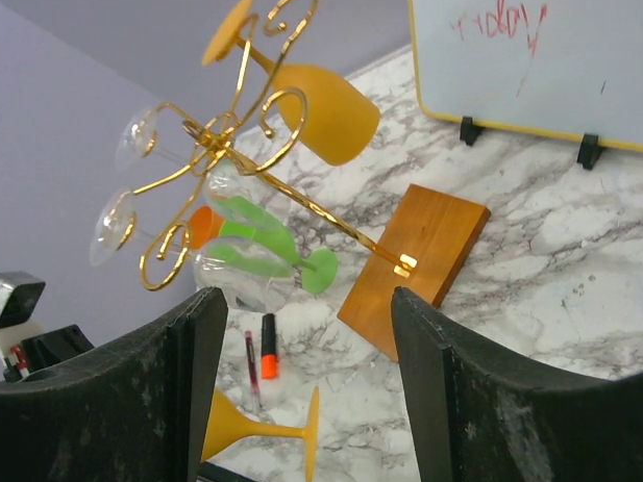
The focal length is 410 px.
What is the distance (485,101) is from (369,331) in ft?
1.047

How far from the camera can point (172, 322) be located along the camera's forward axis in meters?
0.107

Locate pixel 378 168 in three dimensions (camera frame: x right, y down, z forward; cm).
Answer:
(9.0, -11.5, 64.6)

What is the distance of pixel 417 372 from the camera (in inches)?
4.28

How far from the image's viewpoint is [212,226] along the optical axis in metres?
0.596

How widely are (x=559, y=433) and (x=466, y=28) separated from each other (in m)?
0.522

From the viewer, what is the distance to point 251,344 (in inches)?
27.22

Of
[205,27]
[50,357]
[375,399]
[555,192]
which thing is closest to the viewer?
[50,357]

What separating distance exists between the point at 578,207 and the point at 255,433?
0.387 meters

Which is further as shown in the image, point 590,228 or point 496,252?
point 496,252

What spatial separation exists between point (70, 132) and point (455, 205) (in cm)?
73.5

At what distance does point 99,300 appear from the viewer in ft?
2.550

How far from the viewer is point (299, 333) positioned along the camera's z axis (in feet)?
2.060

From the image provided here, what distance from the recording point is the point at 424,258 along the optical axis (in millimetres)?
505

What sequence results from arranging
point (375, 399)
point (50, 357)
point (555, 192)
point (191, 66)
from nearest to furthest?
point (50, 357) < point (555, 192) < point (375, 399) < point (191, 66)

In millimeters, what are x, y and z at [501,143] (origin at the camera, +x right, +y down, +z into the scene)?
(228, -124, 515)

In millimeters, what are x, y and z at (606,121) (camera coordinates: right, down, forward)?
(279, -117, 396)

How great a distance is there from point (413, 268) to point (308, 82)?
0.255 metres

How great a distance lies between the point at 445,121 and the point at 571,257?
272 millimetres

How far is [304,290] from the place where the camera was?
0.655 meters

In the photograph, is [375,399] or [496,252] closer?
[496,252]

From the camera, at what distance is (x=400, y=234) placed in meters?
0.542

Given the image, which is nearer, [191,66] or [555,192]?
[555,192]
